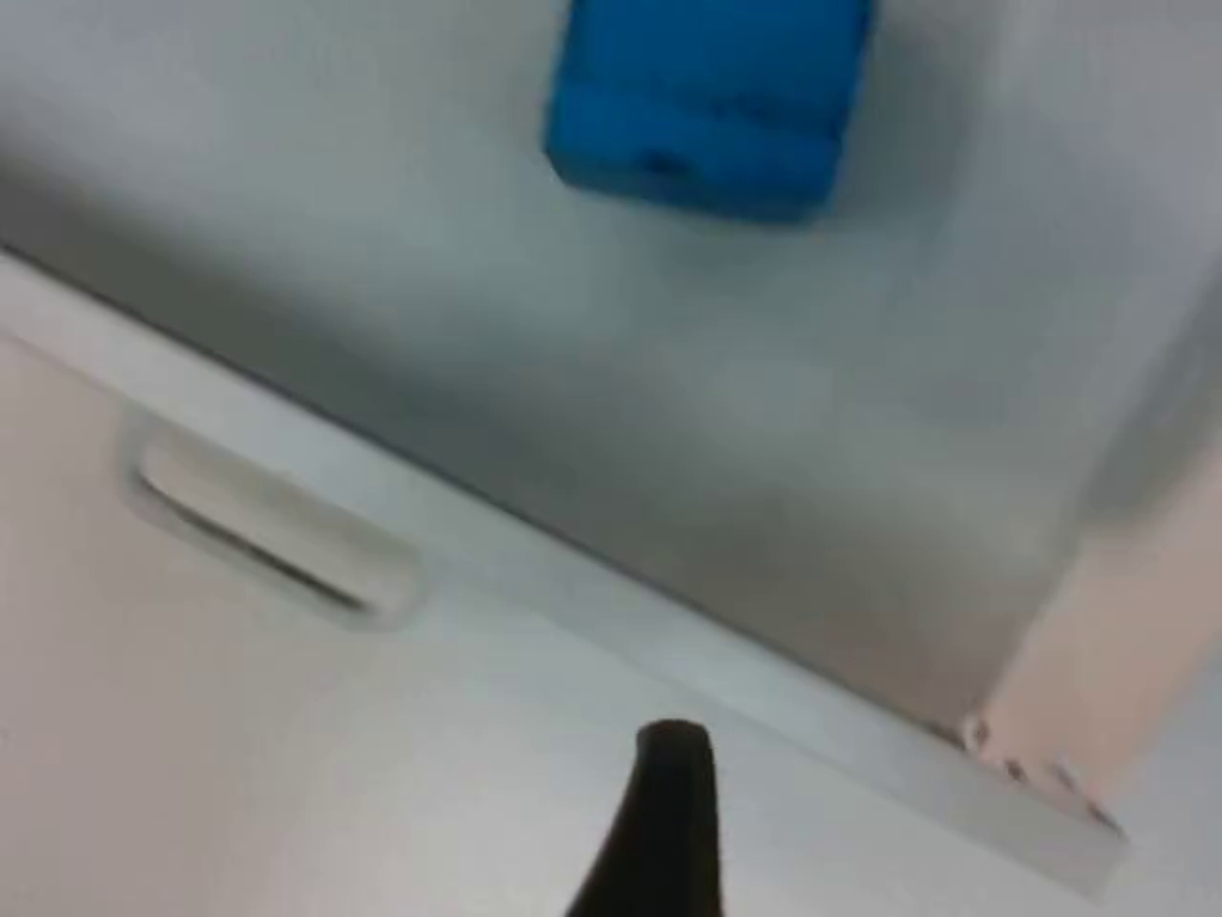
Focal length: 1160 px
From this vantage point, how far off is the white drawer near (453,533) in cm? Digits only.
19.2
